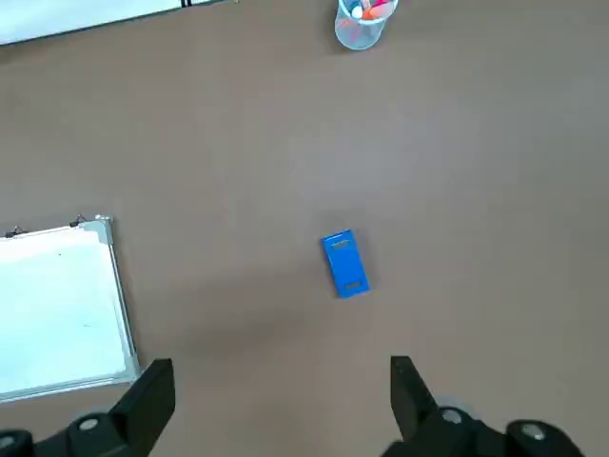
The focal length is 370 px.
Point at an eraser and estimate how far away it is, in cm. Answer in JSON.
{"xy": [344, 264], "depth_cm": 62.2}
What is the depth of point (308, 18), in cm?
63.0
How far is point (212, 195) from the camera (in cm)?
65.1
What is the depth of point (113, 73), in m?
0.641
